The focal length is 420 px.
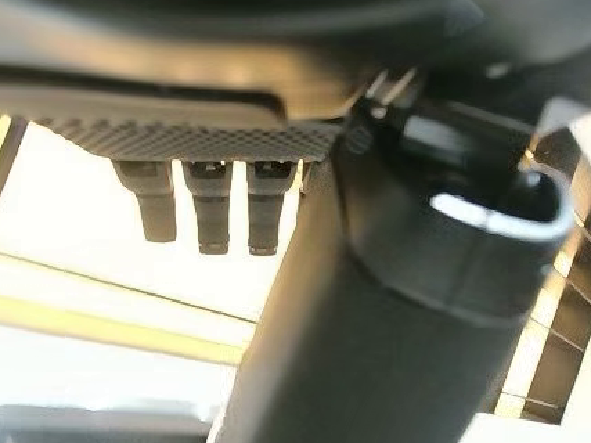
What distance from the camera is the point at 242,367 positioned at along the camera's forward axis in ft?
0.25

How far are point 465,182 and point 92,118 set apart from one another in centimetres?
5.2

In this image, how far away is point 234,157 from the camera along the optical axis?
0.280 feet

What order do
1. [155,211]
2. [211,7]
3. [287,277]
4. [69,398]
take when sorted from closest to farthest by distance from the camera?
1. [211,7]
2. [287,277]
3. [155,211]
4. [69,398]

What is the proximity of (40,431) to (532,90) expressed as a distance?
14.61 inches

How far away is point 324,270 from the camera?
60mm

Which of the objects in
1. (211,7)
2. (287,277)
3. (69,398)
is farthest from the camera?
(69,398)

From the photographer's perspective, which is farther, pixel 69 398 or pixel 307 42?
pixel 69 398

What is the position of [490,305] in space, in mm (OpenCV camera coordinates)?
(26, 11, 58)

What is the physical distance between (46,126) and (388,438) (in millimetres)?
71

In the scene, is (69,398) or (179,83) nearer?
(179,83)

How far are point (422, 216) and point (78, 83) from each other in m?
0.04

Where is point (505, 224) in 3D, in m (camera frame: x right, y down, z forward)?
(0.026, 0.001, 0.056)

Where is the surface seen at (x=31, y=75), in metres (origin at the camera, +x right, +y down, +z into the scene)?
(-0.032, -0.017, 0.051)

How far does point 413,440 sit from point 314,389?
0.02 meters

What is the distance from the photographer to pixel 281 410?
0.217 ft

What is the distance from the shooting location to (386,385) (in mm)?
61

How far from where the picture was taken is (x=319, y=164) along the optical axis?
7.3 cm

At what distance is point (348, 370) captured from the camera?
0.201 feet

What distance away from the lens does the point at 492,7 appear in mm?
49

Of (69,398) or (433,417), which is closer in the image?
(433,417)

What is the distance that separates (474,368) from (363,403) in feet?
0.05

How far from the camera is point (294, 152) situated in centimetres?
7.8
